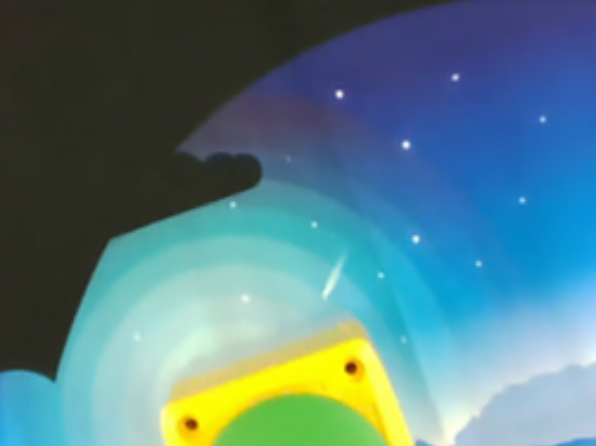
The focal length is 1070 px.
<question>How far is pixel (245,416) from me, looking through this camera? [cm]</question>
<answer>Around 31.1 centimeters</answer>
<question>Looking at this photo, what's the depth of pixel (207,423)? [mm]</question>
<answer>Around 327 millimeters</answer>
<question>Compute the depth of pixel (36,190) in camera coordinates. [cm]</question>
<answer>Around 38.8 centimeters</answer>
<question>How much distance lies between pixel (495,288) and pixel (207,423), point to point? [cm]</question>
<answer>Around 12.5 centimeters</answer>
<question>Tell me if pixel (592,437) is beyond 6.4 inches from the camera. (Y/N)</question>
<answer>Y</answer>
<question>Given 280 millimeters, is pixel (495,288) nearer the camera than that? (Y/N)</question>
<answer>N</answer>
